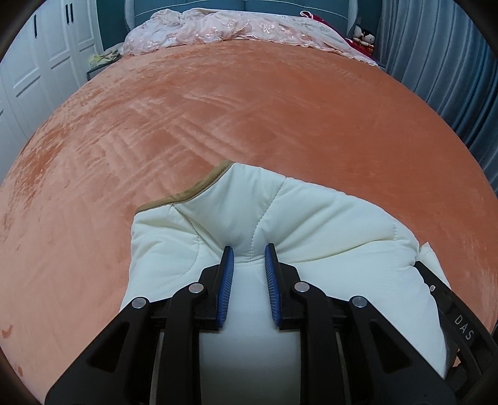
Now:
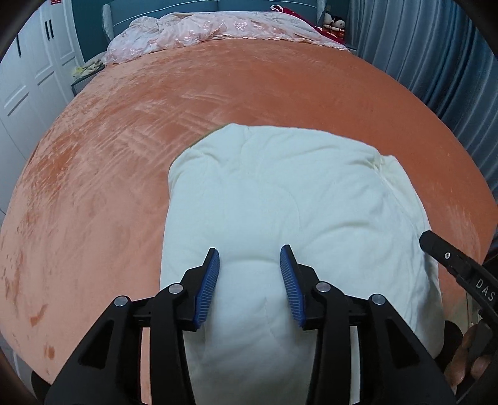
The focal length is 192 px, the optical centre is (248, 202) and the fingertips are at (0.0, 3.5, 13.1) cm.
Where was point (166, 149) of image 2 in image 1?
[143, 168]
